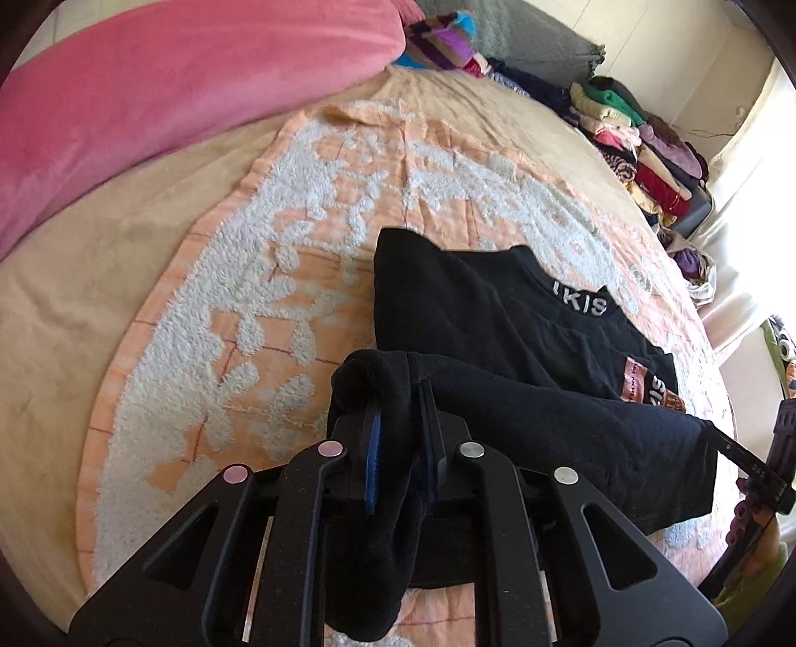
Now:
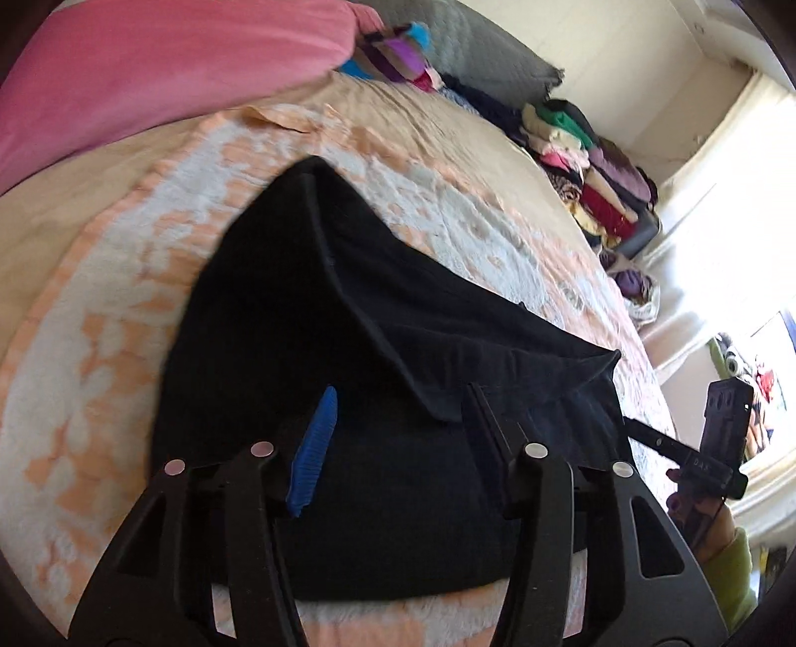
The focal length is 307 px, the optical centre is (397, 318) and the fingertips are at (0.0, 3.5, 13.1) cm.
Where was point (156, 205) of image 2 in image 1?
[266, 204]
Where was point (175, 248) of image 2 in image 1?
[302, 244]
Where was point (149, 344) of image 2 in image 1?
[294, 337]
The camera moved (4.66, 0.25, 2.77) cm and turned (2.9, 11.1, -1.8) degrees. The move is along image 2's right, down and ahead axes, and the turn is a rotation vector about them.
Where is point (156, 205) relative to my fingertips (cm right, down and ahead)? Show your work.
Match in image 1: (266, 204)
Lens distortion: too large to triangulate
Depth: about 17.7 cm
Right of the camera: about -19.2 cm
Down from the camera: about -9.0 cm
From the fingertips = (right, down, depth) - fingertips = (-19.2, -9.0, 17.7) - (0.0, 3.5, 13.1) = (-19.2, -12.5, 4.6) cm
Between the fingers? no
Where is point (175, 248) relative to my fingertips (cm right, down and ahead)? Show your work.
Match in image 1: (302, 244)
Lens distortion: too large to triangulate
Depth: about 16.8 cm
Right of the camera: about -15.3 cm
Down from the camera: about -4.8 cm
From the fingertips = (right, down, depth) - fingertips = (-15.3, -4.8, 16.8) - (0.0, 3.5, 13.1) = (-15.3, -8.3, 3.7) cm
Between the fingers? no
